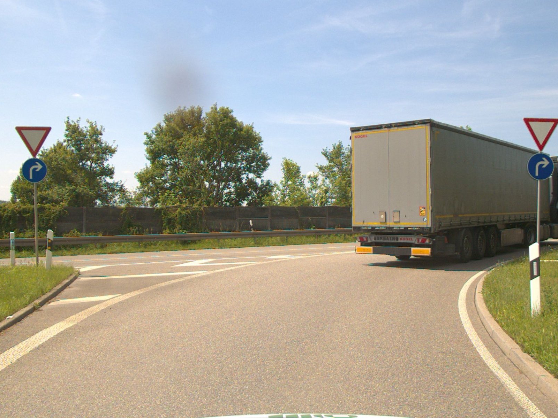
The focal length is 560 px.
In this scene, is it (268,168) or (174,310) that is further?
(268,168)

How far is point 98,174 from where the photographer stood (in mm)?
40125

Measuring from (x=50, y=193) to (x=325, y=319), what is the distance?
112 ft

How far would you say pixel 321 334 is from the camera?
23.1 ft

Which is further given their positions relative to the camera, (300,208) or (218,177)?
(218,177)

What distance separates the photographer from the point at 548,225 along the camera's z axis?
25402mm

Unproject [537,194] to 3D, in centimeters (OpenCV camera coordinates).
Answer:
(1119, -61, 2432)

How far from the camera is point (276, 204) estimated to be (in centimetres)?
3907

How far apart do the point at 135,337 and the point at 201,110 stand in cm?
3639

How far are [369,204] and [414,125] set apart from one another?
2.48 metres

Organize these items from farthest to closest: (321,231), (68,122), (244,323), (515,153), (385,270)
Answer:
(68,122), (321,231), (515,153), (385,270), (244,323)

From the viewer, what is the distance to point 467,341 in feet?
21.9

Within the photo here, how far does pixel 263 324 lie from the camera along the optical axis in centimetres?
762

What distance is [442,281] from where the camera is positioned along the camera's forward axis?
13.1 metres

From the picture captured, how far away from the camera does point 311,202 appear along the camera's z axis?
3377 cm

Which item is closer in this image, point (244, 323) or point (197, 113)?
point (244, 323)

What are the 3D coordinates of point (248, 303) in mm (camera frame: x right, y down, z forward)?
(-507, 1500, 9333)

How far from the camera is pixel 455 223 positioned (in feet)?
54.1

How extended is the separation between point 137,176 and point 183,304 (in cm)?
3287

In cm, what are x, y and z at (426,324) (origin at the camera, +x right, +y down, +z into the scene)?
(203, 151, 773)

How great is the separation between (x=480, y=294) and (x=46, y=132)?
10.8m

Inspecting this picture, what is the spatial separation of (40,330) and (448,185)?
12161 mm

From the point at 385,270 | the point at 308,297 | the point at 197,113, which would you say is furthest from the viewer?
the point at 197,113
